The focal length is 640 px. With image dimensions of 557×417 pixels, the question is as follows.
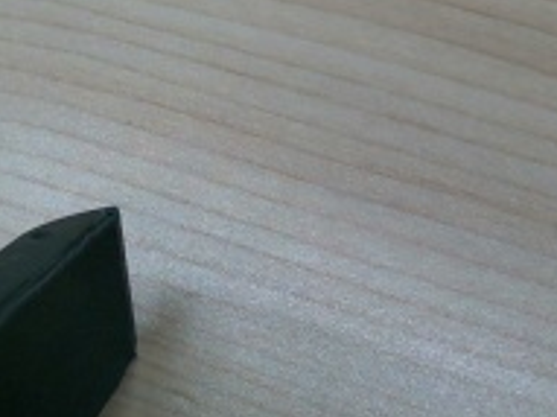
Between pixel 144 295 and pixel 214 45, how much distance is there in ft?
0.17

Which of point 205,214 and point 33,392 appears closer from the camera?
point 33,392

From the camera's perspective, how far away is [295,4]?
12.8cm

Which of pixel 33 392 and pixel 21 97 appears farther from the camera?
pixel 21 97

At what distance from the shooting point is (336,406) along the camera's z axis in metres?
0.10

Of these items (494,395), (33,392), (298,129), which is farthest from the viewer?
(298,129)

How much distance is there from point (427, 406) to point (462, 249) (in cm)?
2.6

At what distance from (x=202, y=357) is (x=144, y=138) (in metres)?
0.04

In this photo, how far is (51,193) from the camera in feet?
0.38

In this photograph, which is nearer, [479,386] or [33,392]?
[33,392]

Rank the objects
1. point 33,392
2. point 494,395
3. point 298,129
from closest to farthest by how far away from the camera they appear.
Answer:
point 33,392 < point 494,395 < point 298,129

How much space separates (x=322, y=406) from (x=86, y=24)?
87 mm

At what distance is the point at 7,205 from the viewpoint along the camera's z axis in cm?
11.7

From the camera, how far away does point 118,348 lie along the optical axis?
9.3cm

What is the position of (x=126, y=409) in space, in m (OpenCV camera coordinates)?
(-0.022, 0.030, 0.100)

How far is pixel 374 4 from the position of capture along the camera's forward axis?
0.410 feet

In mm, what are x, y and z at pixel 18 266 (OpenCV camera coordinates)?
(-27, 6, 74)

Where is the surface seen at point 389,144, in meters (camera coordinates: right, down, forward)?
(0.020, -0.012, 0.112)

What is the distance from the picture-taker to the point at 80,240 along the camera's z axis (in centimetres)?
7.9

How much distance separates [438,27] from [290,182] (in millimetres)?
43

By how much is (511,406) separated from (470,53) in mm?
65

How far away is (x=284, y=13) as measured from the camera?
12.7cm

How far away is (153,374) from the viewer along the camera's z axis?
0.335 ft
